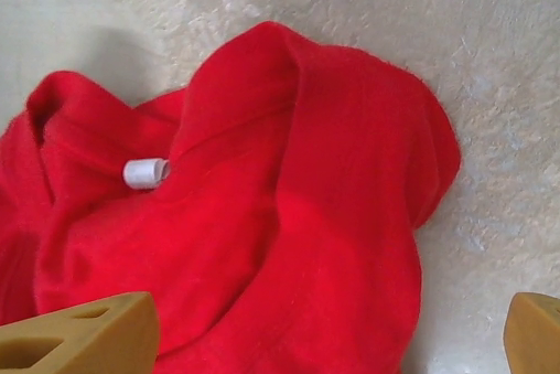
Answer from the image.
To center the red cloth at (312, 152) on the gripper's axis, what sideways and vertical motion is required (mm)? A rough figure will do. Format: JSON Count right and up as positive. Answer: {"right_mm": -5, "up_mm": 20}
How far must you still advance to be level with the red cloth (mm)? A rough figure will do. Format: JSON Answer: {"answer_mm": 38}
